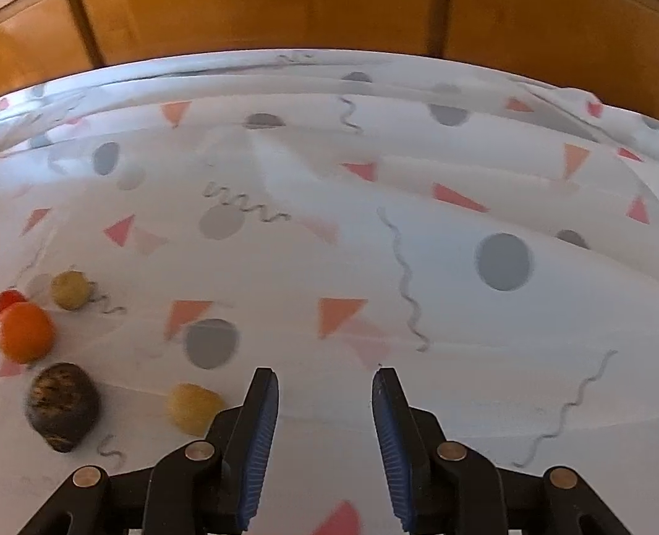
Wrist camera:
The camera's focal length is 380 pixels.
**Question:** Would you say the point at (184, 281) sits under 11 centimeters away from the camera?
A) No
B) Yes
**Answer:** A

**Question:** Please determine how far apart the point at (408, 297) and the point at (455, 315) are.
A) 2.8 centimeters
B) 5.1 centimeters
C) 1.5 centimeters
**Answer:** A

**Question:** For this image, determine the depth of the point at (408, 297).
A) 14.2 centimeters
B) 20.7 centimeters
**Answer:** B

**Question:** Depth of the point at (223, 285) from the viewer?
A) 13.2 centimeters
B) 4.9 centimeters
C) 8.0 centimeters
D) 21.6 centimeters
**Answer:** D

